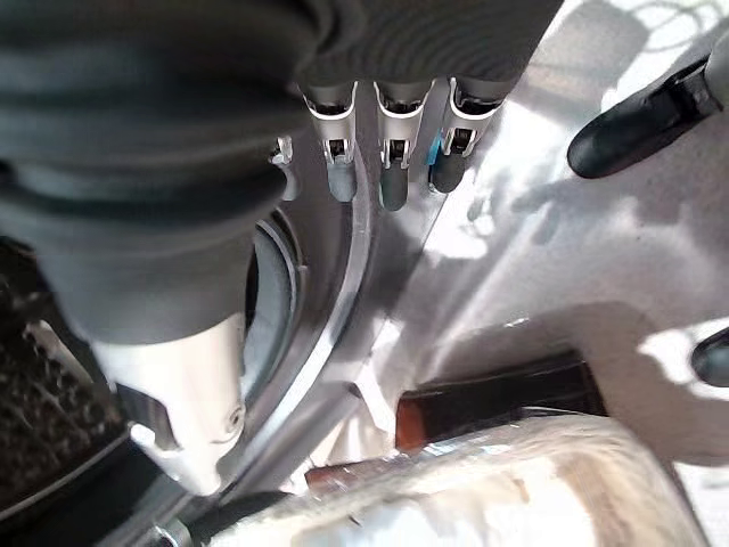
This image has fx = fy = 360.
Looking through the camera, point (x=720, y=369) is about 0.40 m away.
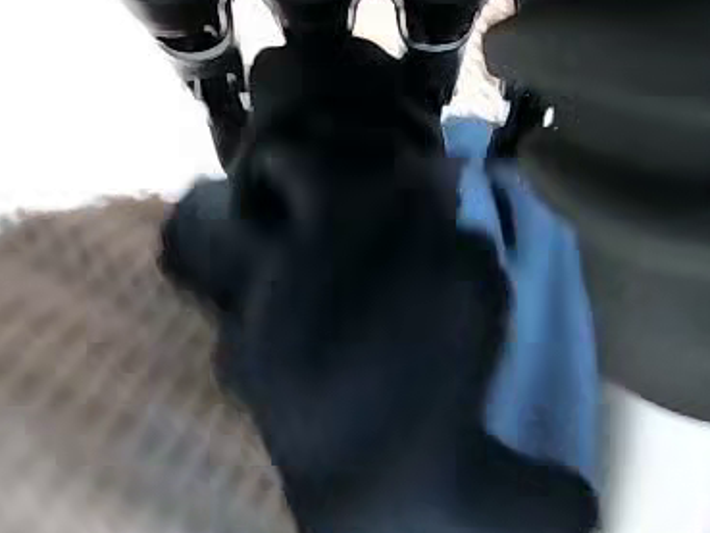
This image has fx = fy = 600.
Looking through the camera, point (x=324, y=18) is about 0.14 m away.
